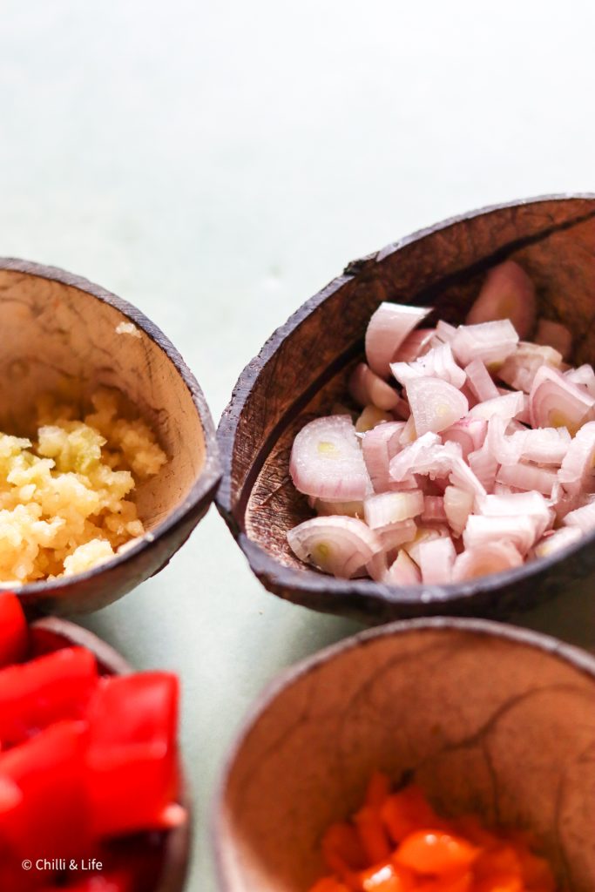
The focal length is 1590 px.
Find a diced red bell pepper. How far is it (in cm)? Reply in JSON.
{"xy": [131, 787], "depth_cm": 29.1}
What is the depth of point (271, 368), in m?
0.373
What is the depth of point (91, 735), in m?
0.302
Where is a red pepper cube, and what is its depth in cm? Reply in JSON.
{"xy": [135, 710], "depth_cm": 29.9}
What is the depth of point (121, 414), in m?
0.395
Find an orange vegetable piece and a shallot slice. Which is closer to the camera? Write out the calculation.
Orange vegetable piece: at (436, 852), depth ≈ 30.4 cm
Shallot slice: at (334, 544), depth ≈ 36.0 cm
Depths: 30.4 < 36.0
Closer: orange vegetable piece
